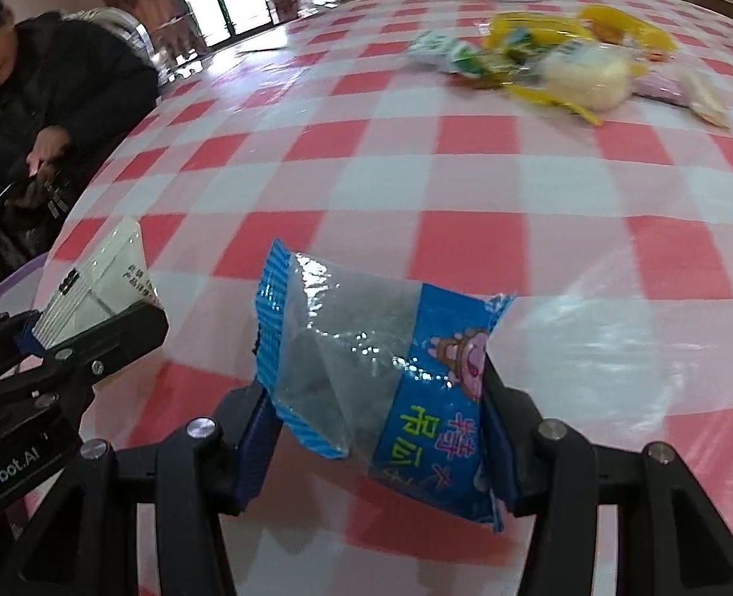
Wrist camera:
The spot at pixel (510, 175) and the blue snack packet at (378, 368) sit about 16.3 centimetres from each other.
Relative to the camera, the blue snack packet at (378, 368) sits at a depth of 8.9 centimetres.
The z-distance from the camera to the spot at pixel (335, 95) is 31.9 centimetres.
